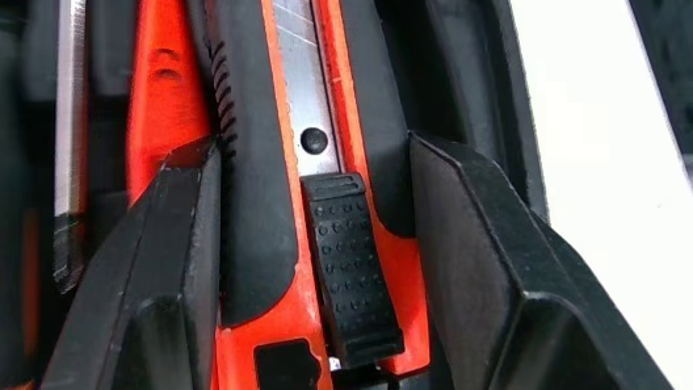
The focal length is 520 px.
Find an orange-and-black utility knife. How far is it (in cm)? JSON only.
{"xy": [323, 286], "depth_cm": 9.2}
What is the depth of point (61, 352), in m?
0.06
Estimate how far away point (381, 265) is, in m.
0.09
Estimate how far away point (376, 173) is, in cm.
10.3
